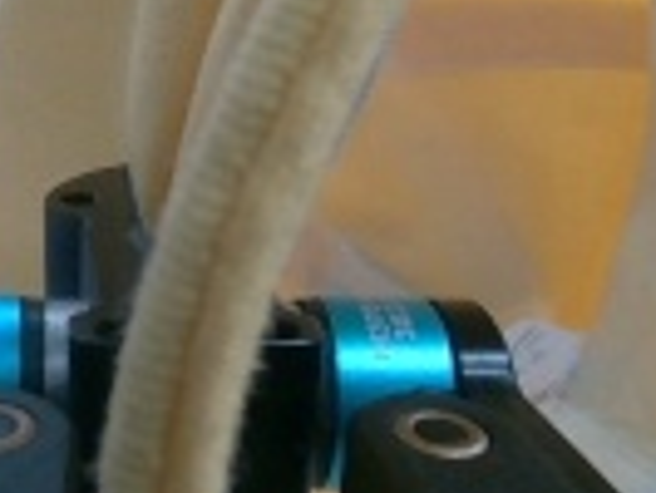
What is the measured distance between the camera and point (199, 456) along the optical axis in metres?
0.07

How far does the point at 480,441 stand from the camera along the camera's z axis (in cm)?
8.0

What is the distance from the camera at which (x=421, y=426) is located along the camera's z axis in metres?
0.08

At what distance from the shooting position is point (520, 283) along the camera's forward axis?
7.85 inches

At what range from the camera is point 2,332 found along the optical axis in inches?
3.40

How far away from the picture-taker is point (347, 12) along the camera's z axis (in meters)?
0.07

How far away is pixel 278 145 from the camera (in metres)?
0.07
